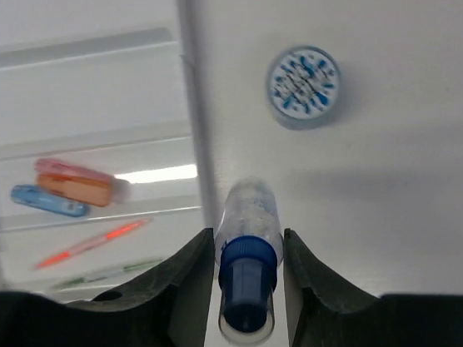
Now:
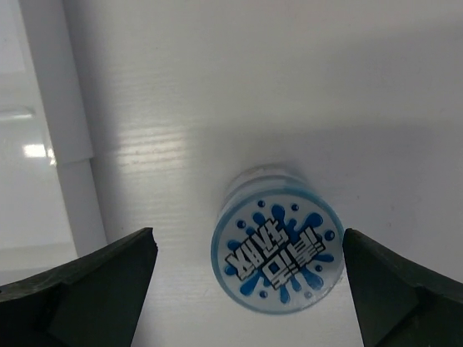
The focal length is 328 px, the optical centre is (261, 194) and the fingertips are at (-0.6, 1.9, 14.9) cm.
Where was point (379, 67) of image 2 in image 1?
out of view
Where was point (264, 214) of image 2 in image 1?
[295, 61]
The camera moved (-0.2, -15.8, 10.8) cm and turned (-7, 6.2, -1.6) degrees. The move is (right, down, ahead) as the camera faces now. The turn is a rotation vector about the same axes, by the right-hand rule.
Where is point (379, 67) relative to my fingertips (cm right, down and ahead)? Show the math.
Match in image 1: out of view, so can't triangulate
Depth by eye ≈ 20.0 cm
Right of the camera = (x − centre x) × depth / focal length = (379 − 261) × 20.0 / 328 = 7.2 cm
Down from the camera = (y − centre y) × depth / focal length = (67 − 194) × 20.0 / 328 = -7.7 cm
Offset = (right, down, depth) − fingertips = (7.2, -7.7, 20.0) − (-0.6, 1.9, 14.9) = (7.8, -9.6, 5.1) cm
Would closing now pinch that exact spot? no
